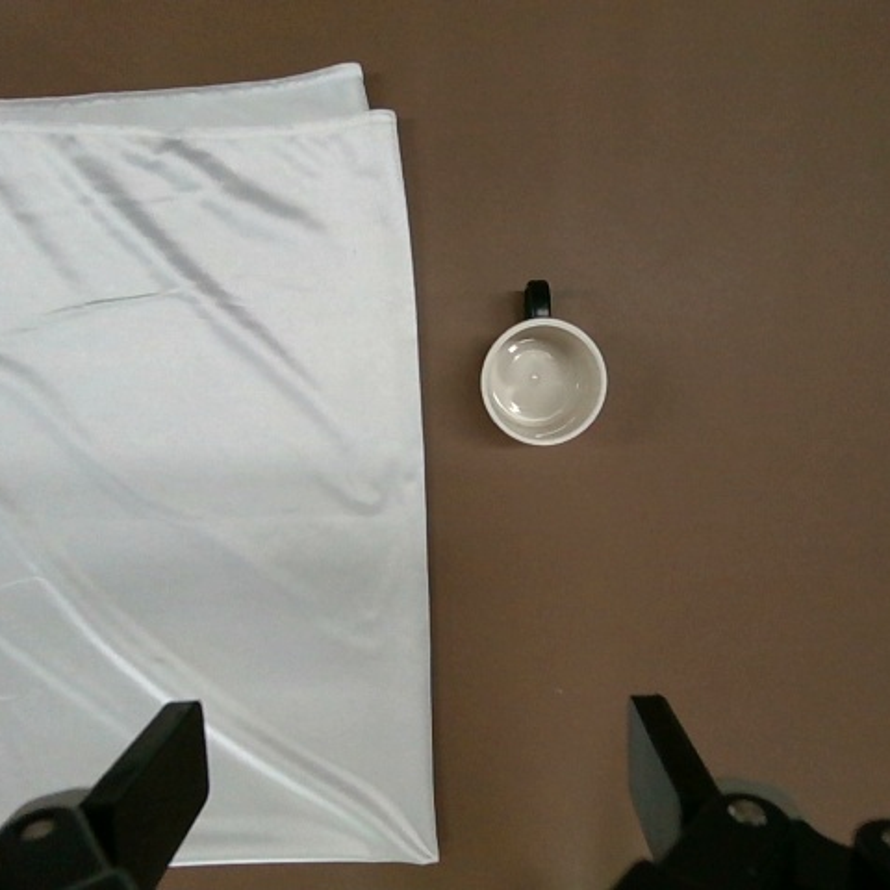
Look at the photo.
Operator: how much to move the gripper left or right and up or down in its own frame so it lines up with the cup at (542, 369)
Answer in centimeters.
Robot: Right by 7.7 cm, up by 7.4 cm
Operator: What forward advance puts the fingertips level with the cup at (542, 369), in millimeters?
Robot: About 434 mm
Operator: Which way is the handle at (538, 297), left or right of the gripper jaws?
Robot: Right
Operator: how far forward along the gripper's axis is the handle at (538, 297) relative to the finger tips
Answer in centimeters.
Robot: About 42.2 cm
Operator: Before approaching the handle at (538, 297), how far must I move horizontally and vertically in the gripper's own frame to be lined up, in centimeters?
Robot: Right by 7.2 cm, up by 13.1 cm
